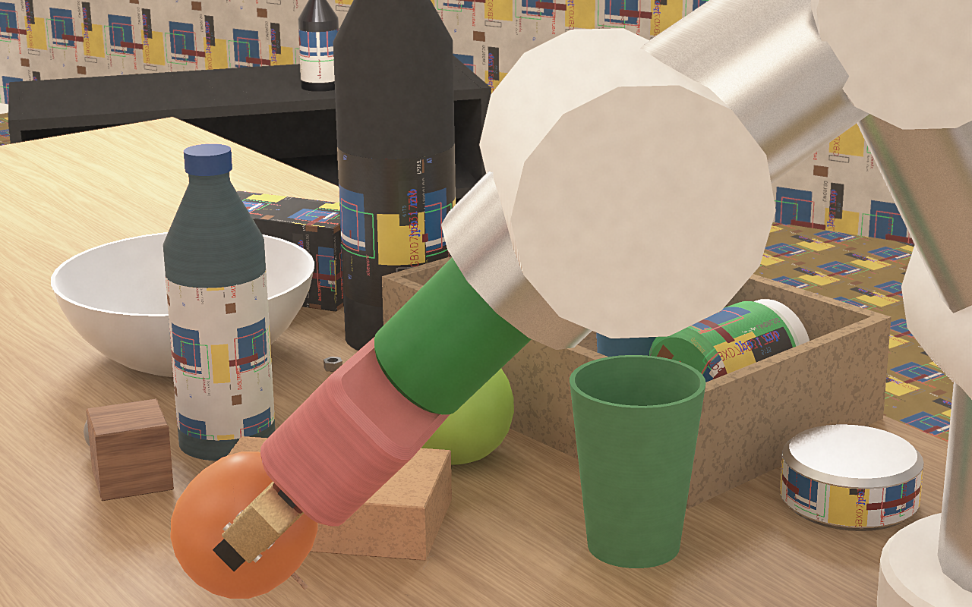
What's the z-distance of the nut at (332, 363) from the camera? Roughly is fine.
Around 124 cm
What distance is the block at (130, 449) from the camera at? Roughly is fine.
Around 105 cm
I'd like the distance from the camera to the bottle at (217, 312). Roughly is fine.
Around 107 cm
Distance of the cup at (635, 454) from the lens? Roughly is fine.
Around 93 cm
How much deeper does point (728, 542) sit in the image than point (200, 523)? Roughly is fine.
Around 19 cm
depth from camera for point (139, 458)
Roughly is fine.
Around 105 cm
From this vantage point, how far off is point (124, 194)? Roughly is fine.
Around 169 cm
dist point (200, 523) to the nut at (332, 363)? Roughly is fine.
Around 44 cm
